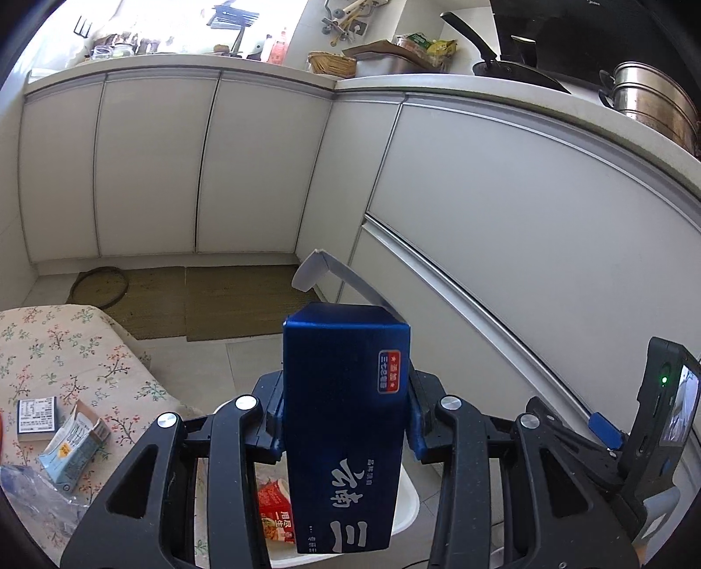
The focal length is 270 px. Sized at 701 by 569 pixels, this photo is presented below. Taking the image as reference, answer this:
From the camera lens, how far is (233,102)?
2.093ft

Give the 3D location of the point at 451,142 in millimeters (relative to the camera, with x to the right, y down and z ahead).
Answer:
(187, -267, 427)

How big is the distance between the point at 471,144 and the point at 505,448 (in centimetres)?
47.1

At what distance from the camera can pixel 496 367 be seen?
0.37m

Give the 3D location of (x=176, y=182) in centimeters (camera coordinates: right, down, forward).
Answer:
(-56.5, -33.6, 69.8)

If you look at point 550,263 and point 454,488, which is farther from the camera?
point 550,263

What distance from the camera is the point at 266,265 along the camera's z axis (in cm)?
108.5

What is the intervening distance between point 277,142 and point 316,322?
89.4 cm

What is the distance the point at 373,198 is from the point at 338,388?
61.1cm

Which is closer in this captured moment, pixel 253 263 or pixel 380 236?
pixel 380 236

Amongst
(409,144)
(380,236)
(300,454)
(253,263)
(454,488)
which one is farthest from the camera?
(253,263)

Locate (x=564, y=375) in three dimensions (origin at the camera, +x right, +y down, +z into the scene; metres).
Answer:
(0.299, 0.125, 0.273)

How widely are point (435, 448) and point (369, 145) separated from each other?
70.2 cm

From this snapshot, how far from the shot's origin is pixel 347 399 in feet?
0.26

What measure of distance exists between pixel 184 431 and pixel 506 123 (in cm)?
50.4

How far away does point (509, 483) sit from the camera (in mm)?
53

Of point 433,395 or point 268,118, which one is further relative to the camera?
point 268,118

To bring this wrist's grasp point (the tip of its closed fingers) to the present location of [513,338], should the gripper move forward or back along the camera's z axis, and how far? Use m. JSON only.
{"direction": "forward", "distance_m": 0.219}

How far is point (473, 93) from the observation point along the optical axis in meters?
0.34

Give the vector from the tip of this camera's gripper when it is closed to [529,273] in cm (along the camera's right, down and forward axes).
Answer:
(25.9, -5.3, 20.0)

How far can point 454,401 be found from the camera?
8.0 cm

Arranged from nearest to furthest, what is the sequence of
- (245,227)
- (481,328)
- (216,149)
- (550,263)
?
(550,263)
(481,328)
(216,149)
(245,227)

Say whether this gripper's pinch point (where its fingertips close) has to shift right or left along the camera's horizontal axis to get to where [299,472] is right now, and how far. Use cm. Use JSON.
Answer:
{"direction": "left", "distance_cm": 1.7}

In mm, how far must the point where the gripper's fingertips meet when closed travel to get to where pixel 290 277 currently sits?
969

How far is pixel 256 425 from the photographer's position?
0.233 ft

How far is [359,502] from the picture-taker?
7.3cm

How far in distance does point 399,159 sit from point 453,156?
14.9 centimetres
